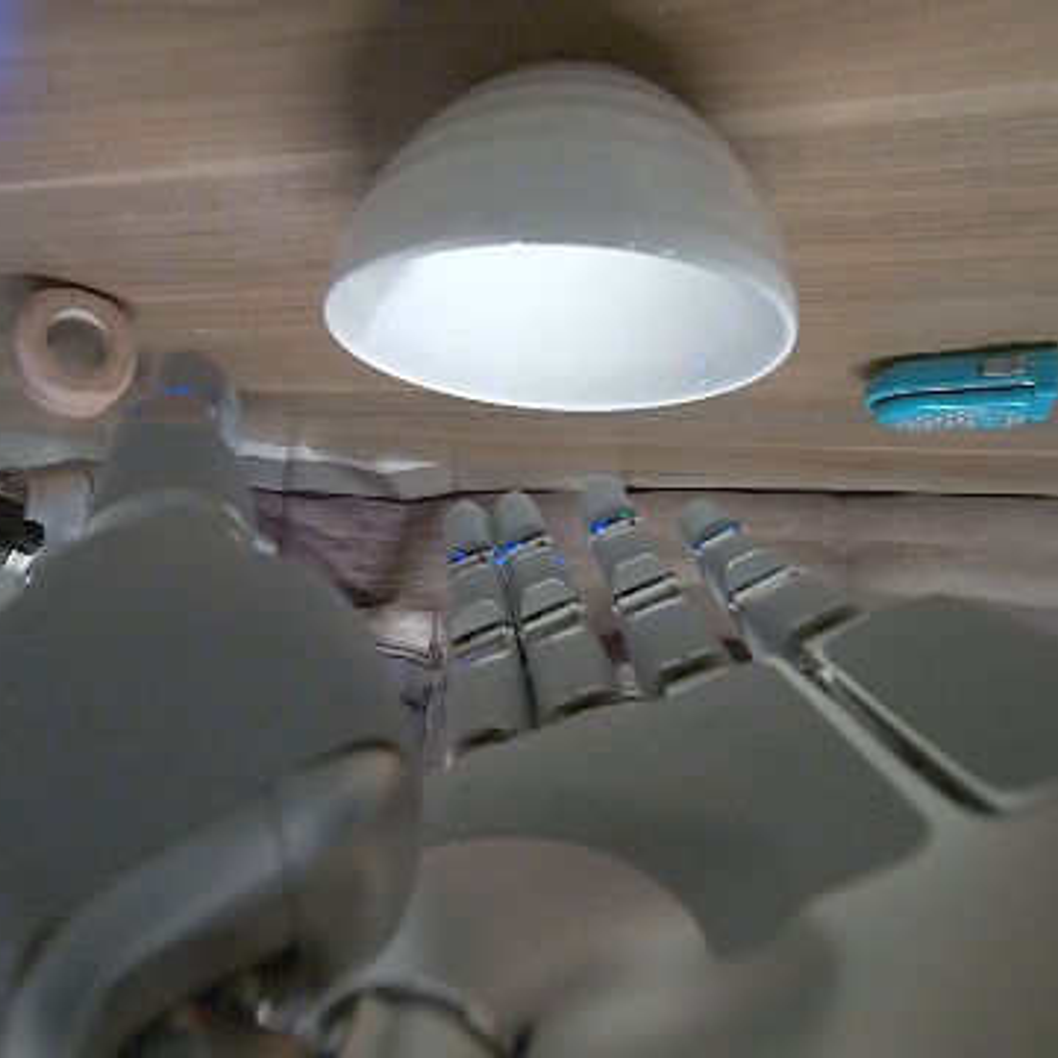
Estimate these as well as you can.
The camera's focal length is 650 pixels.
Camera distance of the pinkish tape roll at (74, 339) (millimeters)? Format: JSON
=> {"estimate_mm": 384}
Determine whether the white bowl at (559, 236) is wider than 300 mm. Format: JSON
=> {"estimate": false}
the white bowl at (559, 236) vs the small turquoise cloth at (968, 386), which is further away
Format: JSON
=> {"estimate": "small turquoise cloth"}
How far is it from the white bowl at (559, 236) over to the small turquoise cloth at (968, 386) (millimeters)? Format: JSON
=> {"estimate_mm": 315}
